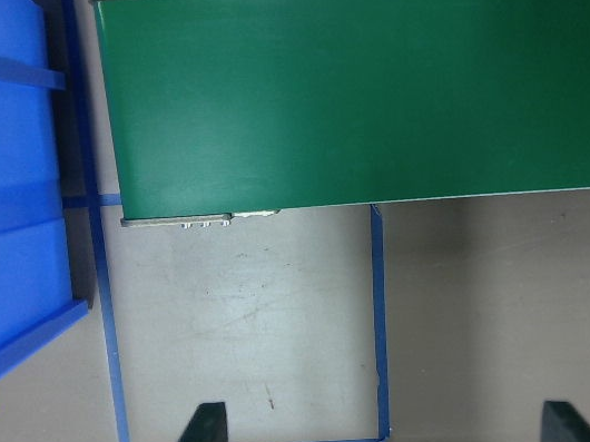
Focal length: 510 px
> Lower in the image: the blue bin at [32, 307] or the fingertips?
the fingertips
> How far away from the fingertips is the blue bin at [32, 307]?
33.1 centimeters
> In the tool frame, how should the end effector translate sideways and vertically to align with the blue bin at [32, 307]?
left: 24.7 centimeters; down: 2.6 centimeters
